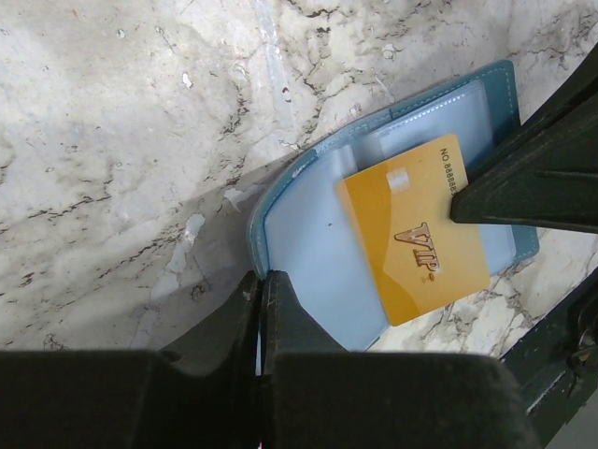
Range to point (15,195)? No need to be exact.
The camera is 0.11 metres from point (15,195).
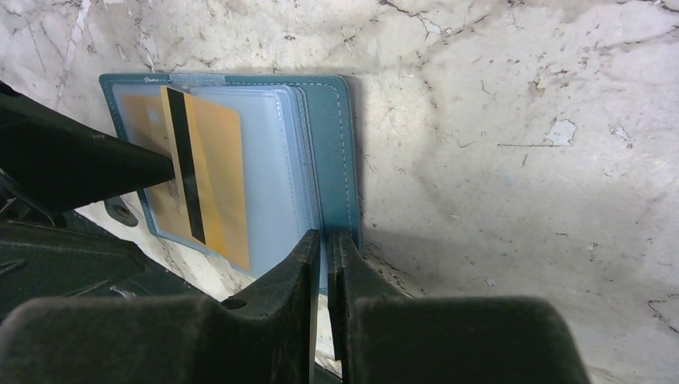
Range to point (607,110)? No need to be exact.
The camera is 0.09 metres from point (607,110).
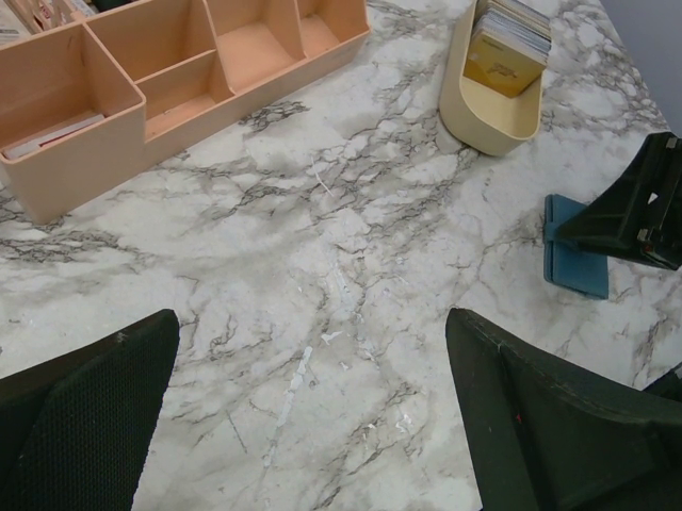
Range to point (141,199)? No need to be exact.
The camera is 0.34 metres from point (141,199).
